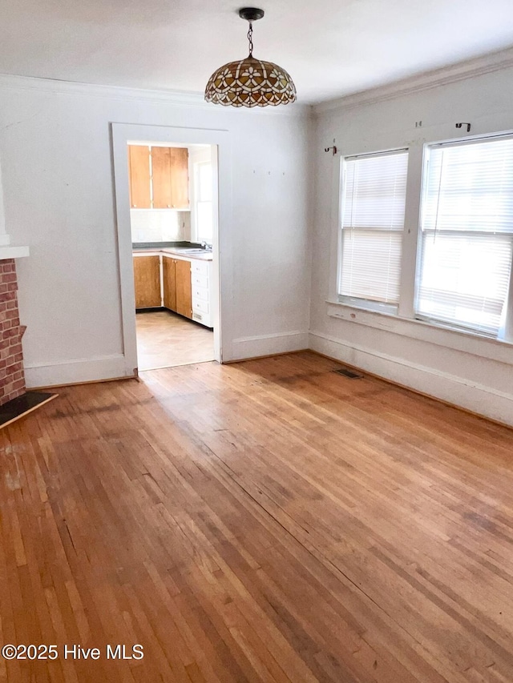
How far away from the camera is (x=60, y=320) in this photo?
4.67 metres

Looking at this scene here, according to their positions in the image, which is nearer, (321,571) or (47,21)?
(321,571)

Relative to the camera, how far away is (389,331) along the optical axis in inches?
191

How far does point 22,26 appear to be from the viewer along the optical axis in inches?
120

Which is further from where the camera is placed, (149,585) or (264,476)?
(264,476)

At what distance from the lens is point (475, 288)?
403cm

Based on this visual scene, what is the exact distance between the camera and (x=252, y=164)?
17.4 ft

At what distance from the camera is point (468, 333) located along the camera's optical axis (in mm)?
4074

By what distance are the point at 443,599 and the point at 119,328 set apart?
12.0ft

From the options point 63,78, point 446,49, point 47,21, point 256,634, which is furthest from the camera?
point 63,78

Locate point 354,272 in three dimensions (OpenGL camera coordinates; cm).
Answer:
(99, 69, -529)

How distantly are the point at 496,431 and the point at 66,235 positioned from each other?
150 inches

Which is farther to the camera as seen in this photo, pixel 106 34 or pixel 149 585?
pixel 106 34

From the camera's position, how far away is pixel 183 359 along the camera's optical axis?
5684 mm

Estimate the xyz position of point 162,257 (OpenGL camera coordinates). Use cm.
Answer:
(-144, 129, -803)

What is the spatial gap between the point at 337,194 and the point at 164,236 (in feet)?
13.1

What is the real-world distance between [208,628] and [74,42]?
3420 mm

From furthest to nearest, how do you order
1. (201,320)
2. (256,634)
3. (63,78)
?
1. (201,320)
2. (63,78)
3. (256,634)

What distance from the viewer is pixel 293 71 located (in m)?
4.02

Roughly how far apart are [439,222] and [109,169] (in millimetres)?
2861

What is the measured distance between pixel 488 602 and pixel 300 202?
173 inches

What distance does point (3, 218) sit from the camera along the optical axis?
4.27m

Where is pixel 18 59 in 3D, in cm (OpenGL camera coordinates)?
(-167, 198, -370)
